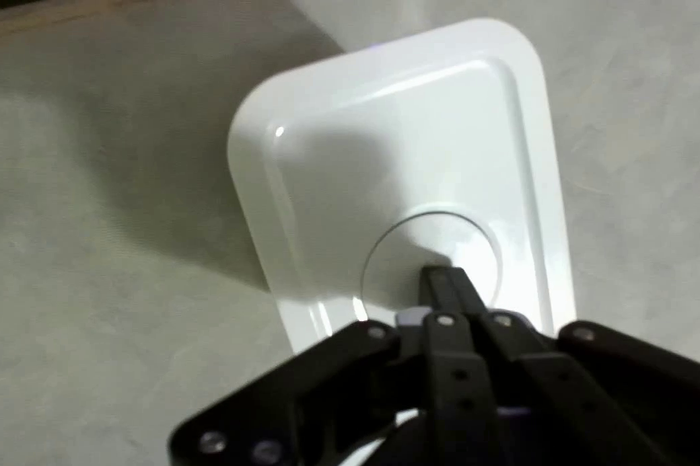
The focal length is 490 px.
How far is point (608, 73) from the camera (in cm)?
34.7
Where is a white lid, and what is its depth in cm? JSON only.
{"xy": [393, 135], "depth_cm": 16.4}
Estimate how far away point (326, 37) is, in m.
0.29
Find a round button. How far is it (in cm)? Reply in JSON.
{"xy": [435, 239], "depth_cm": 17.8}
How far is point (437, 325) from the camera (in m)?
0.12
